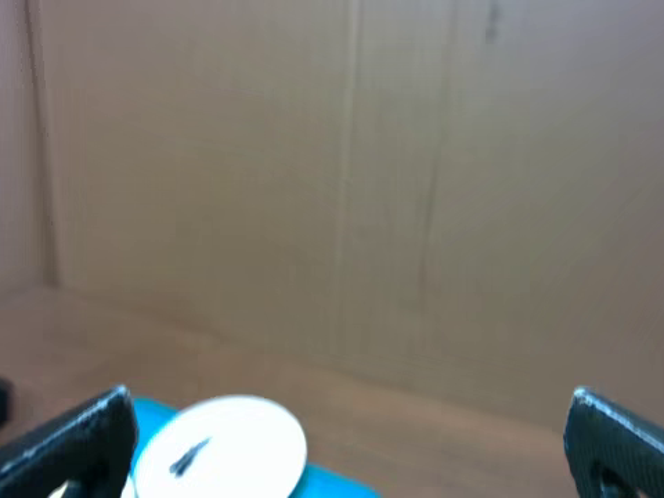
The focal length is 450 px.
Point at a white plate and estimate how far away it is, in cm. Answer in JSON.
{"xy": [235, 443], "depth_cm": 55.3}
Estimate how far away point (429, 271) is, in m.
0.652
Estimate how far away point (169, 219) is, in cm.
83.2
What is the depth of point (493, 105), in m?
0.566
